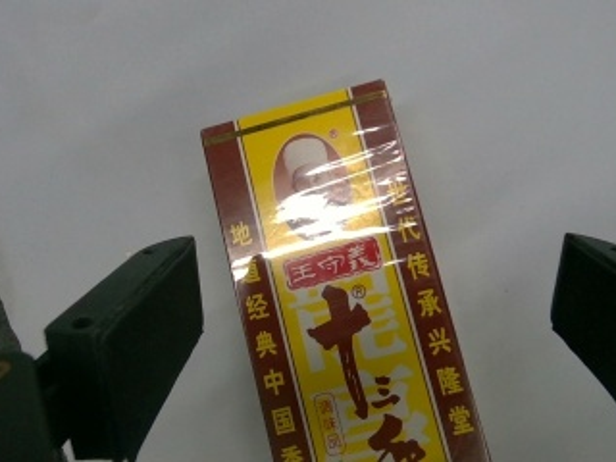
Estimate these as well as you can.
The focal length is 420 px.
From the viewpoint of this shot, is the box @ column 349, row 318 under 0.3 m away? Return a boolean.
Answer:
True
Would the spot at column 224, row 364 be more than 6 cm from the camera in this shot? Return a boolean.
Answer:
True
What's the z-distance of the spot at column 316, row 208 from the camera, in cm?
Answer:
12.1 cm.
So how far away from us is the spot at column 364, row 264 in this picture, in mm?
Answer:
117 mm.
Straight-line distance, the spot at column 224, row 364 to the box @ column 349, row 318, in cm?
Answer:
5.5 cm.
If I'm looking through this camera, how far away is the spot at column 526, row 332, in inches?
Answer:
5.2 in.
